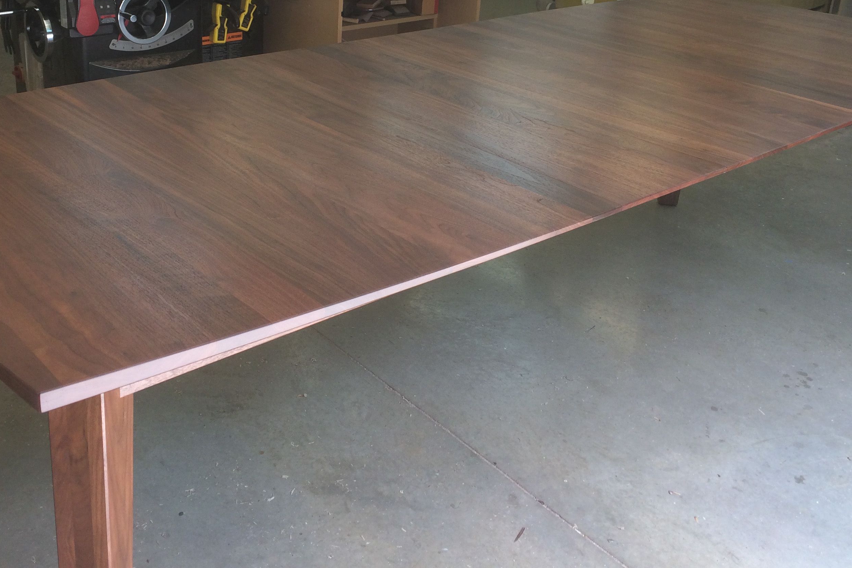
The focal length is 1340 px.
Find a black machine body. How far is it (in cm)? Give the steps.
Position in the image: (132, 21)
Endpoints: (10, 34), (261, 6)
Apparent size = sqrt((261 - 10)**2 + (34 - 6)**2) = 253 px
True size ~ 80.3 cm
Distance = focal length * true size / apparent size = 1340 * 80.3 / 253 = 425.3 cm
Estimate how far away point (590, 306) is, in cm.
388.9
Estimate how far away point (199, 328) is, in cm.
241.5
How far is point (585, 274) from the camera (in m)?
4.066
